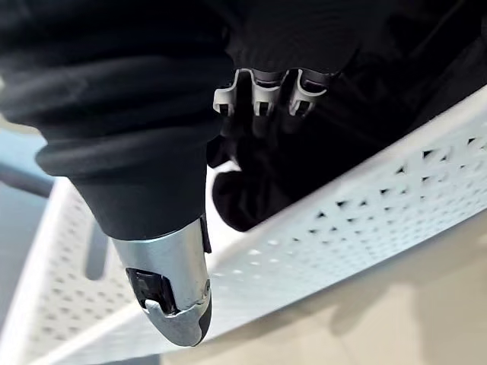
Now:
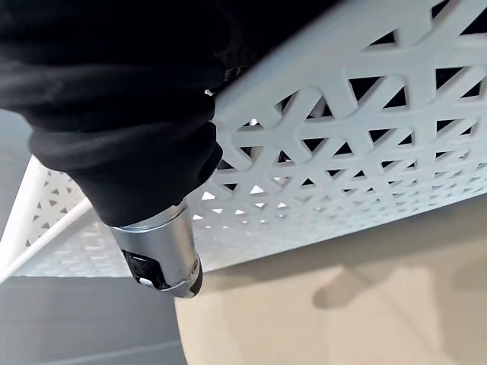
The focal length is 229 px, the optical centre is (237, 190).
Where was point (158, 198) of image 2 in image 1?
on the gripper
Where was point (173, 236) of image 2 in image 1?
on the gripper
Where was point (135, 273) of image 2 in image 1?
on the gripper
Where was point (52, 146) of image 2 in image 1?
on the gripper
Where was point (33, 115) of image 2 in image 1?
on the gripper
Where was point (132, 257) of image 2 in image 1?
on the gripper
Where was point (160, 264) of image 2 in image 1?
on the gripper
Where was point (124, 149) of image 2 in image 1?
on the gripper
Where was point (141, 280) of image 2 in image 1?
on the gripper
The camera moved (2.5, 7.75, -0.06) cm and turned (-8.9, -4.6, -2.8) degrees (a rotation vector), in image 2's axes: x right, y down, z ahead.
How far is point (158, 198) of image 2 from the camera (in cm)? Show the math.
In image 1: it moves with the camera, so can't triangulate
Depth by eye: about 6.0 cm
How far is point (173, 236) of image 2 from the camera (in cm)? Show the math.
In image 1: it moves with the camera, so can't triangulate
Depth by eye: about 7.1 cm
